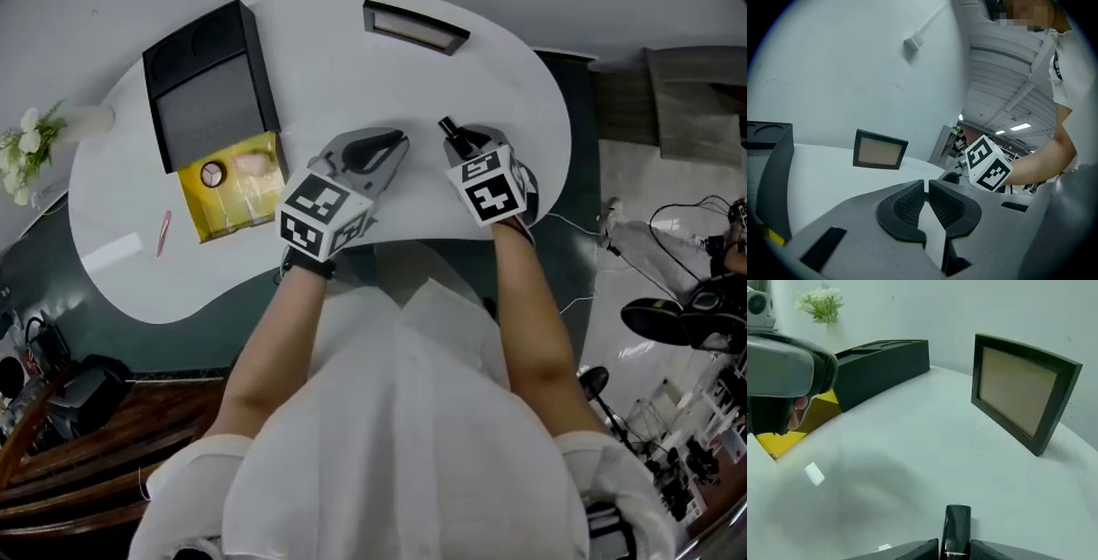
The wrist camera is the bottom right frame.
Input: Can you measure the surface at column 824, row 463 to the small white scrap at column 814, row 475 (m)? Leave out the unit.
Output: 0.021
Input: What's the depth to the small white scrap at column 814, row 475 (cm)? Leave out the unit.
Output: 18.6
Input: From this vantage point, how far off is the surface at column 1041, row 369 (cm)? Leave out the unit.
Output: 13.7
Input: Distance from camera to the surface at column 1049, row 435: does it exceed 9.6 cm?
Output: Yes.
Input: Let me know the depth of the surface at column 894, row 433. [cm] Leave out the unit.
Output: 23.1
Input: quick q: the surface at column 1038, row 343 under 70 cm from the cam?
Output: Yes.
